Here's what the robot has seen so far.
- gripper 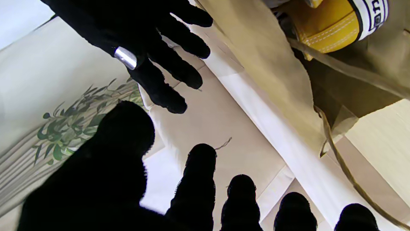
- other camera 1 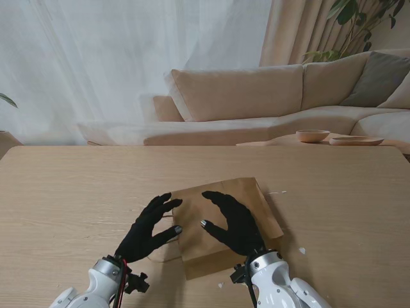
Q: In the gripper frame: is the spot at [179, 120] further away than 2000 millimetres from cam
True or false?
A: false
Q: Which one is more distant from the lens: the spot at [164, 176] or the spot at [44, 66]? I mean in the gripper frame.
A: the spot at [44, 66]
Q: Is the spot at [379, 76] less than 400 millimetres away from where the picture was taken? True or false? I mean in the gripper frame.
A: true
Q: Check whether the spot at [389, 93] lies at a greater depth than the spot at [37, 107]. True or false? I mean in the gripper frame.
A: false
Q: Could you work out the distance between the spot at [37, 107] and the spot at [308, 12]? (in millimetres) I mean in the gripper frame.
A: 964 millimetres
